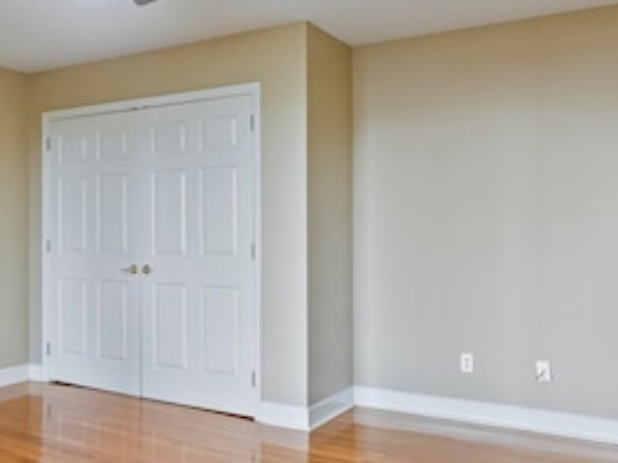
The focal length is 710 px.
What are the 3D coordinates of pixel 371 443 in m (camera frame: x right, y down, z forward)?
(0.32, 1.16, 3.97)

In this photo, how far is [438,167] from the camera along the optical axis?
456cm

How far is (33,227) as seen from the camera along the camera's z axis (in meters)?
5.27

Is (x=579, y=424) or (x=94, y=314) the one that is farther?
(x=94, y=314)

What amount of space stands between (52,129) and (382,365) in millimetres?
2949

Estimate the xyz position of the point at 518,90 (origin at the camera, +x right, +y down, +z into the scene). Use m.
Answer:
(1.18, -0.82, 4.37)

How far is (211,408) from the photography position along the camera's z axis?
4.55 m

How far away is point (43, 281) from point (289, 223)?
218cm

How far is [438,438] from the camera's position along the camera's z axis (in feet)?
13.4

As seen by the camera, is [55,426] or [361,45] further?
[361,45]

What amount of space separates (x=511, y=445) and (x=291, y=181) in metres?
1.90

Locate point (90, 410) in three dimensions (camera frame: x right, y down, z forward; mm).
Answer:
(-1431, 1168, 4438)

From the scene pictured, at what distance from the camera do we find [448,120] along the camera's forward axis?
4.54m

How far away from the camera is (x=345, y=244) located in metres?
4.70

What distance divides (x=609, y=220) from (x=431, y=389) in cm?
142

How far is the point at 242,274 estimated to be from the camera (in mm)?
4431

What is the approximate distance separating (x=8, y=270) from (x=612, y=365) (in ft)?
13.3

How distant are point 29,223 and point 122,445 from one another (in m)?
2.28

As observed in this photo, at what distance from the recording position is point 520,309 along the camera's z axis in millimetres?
4360

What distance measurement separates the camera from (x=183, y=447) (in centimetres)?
378

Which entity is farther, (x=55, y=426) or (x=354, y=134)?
(x=354, y=134)
